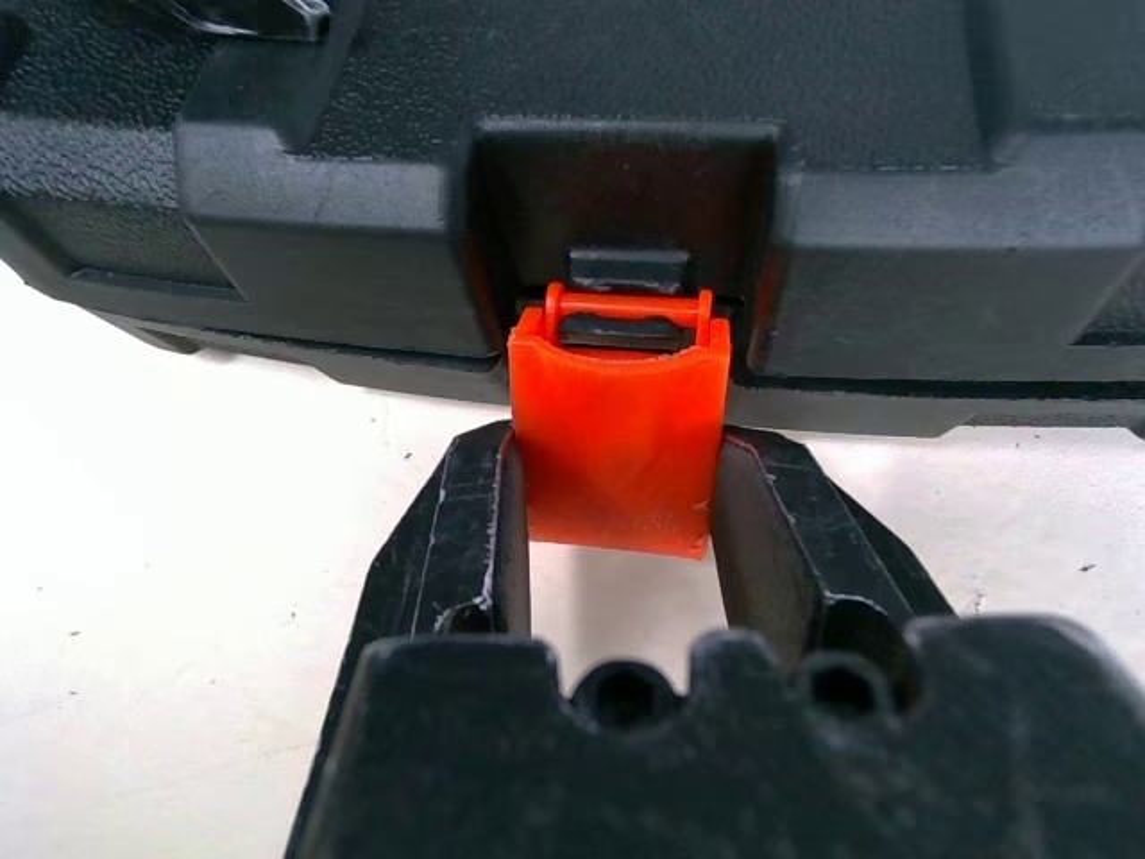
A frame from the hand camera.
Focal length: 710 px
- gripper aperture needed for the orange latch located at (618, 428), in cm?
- 2.8 cm or so.
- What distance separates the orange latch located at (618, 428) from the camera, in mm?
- Maybe 96 mm.
